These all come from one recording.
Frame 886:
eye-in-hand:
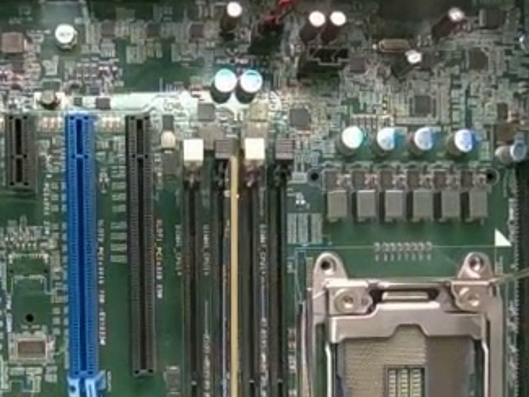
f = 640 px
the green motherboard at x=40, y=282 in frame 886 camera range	21.8 centimeters
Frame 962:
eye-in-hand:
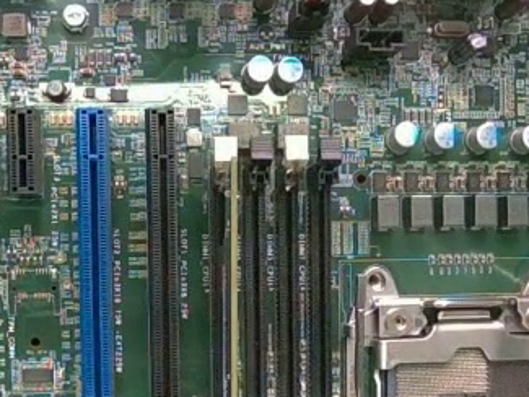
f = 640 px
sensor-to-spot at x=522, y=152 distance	21.6 centimeters
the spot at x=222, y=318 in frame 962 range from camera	19.7 centimeters
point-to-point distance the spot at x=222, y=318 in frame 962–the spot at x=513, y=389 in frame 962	9.7 centimeters
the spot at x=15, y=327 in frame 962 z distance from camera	18.7 centimeters
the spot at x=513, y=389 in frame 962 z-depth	20.9 centimeters
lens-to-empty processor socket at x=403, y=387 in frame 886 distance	23.4 centimeters
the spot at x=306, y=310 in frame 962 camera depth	20.1 centimeters
